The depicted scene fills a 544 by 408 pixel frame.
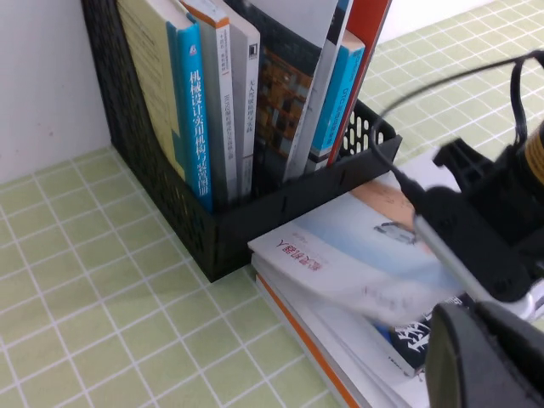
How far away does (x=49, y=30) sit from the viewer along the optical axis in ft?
1.740

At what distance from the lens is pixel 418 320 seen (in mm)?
474

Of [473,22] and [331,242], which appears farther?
[473,22]

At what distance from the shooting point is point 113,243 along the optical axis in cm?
57.8

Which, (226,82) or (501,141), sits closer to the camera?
(226,82)

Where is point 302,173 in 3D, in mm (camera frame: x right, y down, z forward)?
(30, -37, 539)

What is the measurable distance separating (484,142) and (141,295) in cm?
52.1

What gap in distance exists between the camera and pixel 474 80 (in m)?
0.849

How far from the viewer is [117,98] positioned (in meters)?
0.567

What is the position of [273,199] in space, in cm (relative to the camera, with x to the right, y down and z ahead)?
(0.0, -1.0, 50.7)

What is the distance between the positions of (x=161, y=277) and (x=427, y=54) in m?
0.610

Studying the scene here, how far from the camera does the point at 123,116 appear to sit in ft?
1.902

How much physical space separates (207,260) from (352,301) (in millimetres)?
154

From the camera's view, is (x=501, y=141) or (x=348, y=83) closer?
(x=348, y=83)

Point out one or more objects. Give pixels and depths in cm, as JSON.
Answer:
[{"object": "book holder", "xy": [280, 221], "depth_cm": 54.3}]

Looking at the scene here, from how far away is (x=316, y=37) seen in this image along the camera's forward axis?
421 millimetres

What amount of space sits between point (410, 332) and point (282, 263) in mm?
134

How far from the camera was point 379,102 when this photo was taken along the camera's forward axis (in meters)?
0.791
